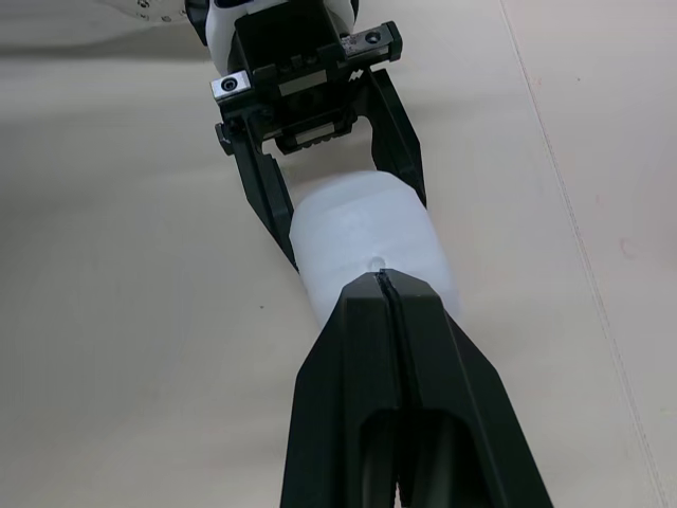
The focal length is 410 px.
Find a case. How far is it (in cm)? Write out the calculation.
Pixel: (365, 238)
Opposite edges: (301, 279), (437, 235)
Span in pixels = √((437 − 301)² + (279 − 235)²) = 143 px
Real span ≈ 4.3 cm
Depth = focal length × real span / span in pixels = 410 × 4.3 / 143 = 12.3 cm
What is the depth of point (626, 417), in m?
0.207
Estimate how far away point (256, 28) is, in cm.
15.4
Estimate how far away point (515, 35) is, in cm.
28.8
